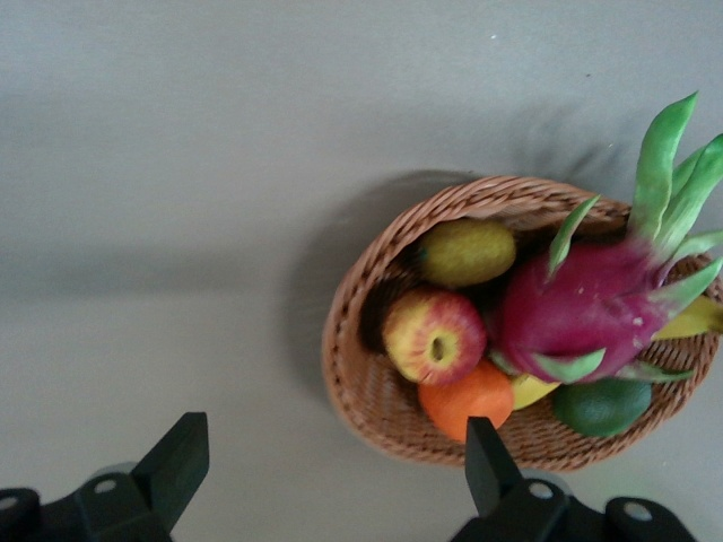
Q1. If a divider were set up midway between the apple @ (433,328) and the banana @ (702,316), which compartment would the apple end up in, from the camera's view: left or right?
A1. left

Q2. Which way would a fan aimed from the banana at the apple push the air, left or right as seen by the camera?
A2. left

